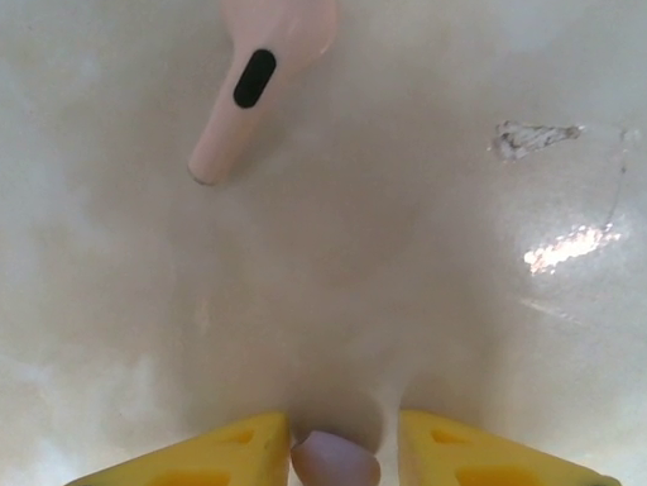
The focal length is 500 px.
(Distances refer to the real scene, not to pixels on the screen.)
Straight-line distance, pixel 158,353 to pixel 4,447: 43 mm.
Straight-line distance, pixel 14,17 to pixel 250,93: 41 mm.
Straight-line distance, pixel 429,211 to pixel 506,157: 14 mm.
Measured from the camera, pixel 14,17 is 73 mm away.
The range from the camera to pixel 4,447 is 103 mm.
